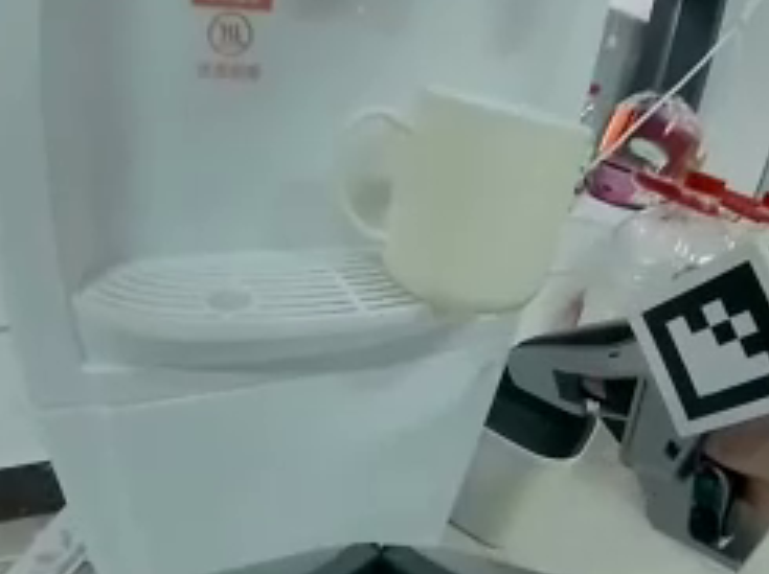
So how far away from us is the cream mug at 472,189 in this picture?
About 18.7 cm.

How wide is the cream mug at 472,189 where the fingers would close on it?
About 7.8 cm.

